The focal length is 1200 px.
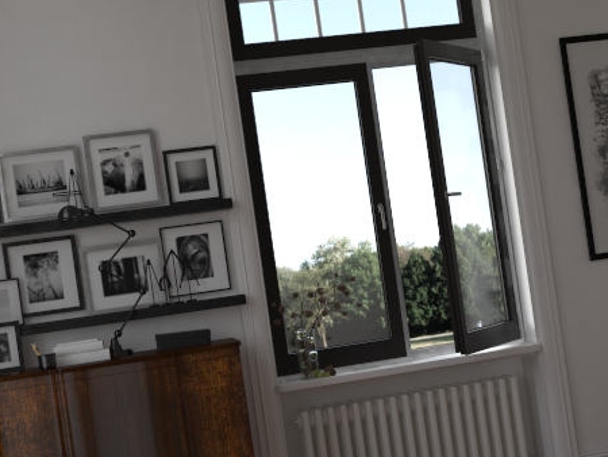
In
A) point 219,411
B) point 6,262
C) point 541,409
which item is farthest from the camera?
point 541,409

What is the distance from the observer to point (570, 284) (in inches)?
272

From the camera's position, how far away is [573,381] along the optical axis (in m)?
6.87

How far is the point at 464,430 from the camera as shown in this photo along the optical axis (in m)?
7.02

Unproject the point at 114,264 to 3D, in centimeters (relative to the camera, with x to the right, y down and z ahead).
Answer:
(-101, 19, 654)

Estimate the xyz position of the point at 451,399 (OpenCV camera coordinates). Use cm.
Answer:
(86, 100, 691)

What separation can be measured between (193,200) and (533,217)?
1.94 meters

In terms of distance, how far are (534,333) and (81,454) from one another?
8.77 ft

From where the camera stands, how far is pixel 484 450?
22.7 feet

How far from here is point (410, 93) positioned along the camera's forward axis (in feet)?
33.7

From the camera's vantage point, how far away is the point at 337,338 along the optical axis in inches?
275

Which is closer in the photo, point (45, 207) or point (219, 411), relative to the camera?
point (219, 411)

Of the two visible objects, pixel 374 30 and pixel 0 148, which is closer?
pixel 0 148

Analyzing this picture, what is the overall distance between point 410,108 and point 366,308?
3.63 metres

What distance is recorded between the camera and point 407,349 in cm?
703

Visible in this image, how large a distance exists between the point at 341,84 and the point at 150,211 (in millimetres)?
1429

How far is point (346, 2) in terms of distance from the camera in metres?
7.12

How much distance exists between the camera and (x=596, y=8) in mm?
7027

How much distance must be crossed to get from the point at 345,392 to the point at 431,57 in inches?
79.7

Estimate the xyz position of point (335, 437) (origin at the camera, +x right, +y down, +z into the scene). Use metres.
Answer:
(0.18, 1.19, 6.79)

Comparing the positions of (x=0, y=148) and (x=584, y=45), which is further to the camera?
(x=584, y=45)

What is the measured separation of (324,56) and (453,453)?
2437mm

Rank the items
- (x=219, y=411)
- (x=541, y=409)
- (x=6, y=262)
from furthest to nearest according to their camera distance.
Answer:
1. (x=541, y=409)
2. (x=6, y=262)
3. (x=219, y=411)
